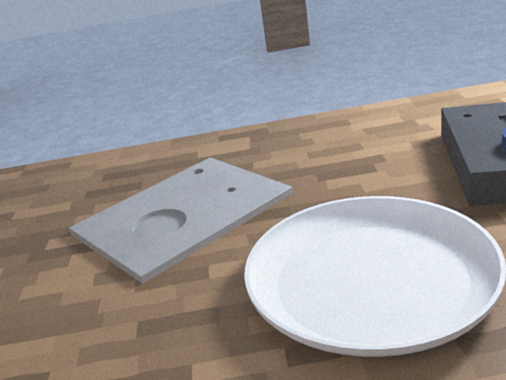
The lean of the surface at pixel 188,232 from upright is 90°.
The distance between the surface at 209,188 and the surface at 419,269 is 24.9 cm.
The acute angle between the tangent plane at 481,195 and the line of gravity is 0°.
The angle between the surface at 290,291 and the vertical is 90°.
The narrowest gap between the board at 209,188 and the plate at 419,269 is 5.6 cm.
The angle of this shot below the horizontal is 28°.
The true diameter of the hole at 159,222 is 5.4 cm.
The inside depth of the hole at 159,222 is 0.6 cm.
